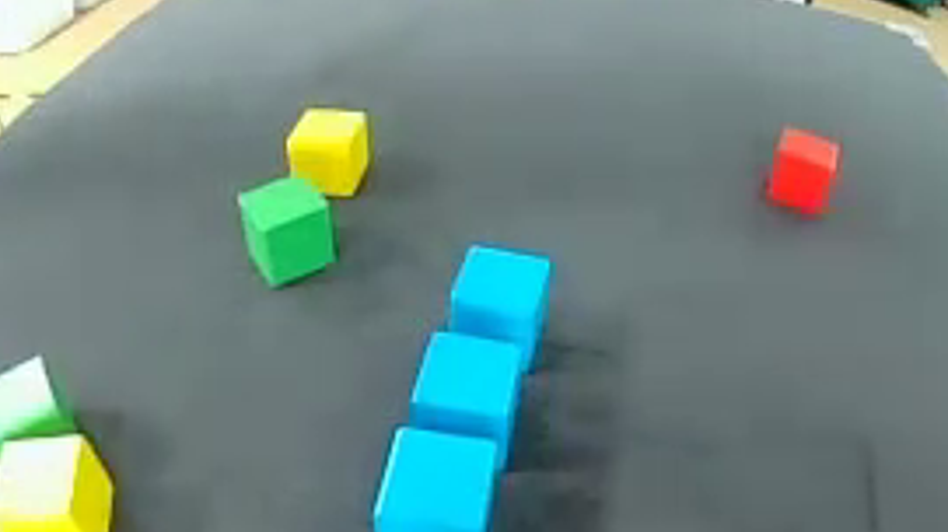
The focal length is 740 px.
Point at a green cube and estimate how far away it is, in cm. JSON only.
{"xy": [285, 211], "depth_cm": 28.2}
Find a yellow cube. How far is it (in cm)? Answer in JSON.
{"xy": [50, 505], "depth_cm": 18.8}
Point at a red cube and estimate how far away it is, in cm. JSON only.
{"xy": [806, 166], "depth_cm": 32.9}
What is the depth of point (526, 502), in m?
0.23
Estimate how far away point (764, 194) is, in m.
0.35
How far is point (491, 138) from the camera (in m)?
0.38
